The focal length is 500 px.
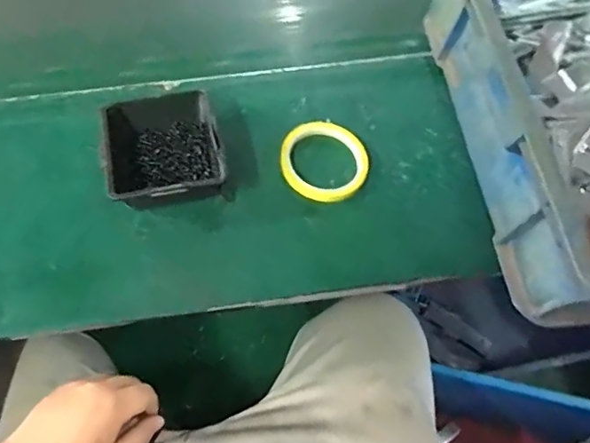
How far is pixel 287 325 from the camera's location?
716 mm

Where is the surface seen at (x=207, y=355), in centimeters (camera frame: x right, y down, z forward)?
(-12.2, 18.0, 68.8)

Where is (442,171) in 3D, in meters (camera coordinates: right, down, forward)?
(0.163, -0.058, 0.594)

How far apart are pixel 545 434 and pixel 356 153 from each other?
2.735ft

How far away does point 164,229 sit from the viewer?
1.732ft

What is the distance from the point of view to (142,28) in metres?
0.65

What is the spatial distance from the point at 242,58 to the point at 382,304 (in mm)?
378

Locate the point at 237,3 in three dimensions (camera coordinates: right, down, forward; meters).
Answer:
(-0.085, -0.316, 0.706)

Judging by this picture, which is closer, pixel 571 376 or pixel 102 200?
pixel 102 200

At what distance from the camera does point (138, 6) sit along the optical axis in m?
0.64

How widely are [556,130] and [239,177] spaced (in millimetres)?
324

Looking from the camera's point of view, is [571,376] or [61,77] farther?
[571,376]

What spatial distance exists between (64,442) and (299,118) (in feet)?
1.33

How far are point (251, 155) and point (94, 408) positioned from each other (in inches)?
11.66

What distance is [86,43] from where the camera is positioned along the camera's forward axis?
0.62 meters

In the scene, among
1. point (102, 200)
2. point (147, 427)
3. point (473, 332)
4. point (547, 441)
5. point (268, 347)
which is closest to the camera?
point (147, 427)

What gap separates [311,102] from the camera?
604 mm

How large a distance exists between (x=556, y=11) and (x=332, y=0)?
955mm

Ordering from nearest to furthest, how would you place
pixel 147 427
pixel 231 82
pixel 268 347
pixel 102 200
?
pixel 147 427, pixel 102 200, pixel 231 82, pixel 268 347

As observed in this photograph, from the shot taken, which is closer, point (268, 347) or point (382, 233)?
point (382, 233)

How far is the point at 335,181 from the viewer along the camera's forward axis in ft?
1.86

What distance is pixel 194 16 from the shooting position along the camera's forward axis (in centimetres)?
68.7

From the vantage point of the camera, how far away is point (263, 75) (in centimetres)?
61.2
